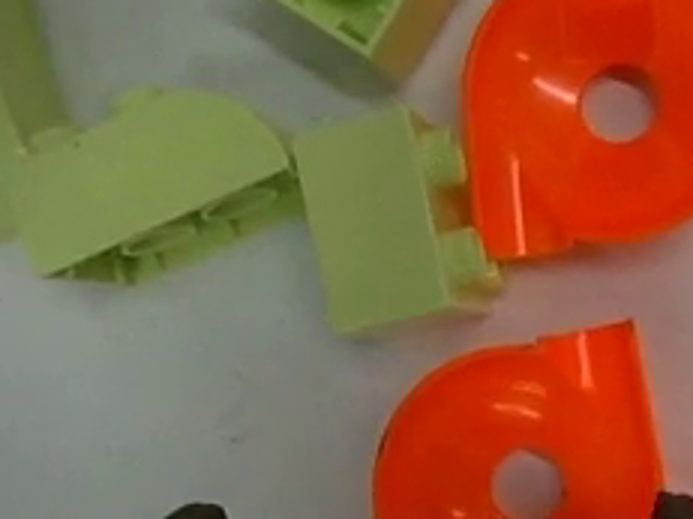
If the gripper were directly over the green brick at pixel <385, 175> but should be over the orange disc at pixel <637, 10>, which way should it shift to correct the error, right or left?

right

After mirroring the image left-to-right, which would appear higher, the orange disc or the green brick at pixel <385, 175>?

the orange disc

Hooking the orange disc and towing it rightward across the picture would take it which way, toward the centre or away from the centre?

away from the centre

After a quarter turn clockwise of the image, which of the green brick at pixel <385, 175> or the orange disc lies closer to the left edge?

the green brick

